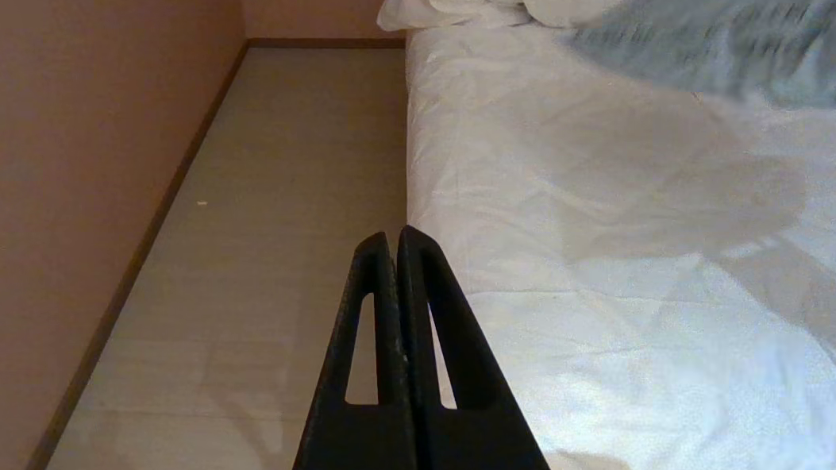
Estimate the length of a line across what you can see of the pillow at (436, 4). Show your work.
Actual span ≈ 31.4 cm
Opposite edges: (383, 4), (519, 4)
Apparent span = 519 - 383 = 136 px
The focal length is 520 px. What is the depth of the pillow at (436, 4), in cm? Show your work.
Distance = focal length * actual span / apparent span = 520 * 31.4 / 136 = 120.1 cm
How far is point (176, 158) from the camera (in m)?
1.644
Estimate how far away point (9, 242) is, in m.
0.916
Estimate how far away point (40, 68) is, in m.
0.980
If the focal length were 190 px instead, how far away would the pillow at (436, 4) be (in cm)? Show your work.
Distance = focal length * actual span / apparent span = 190 * 31.4 / 136 = 43.9 cm
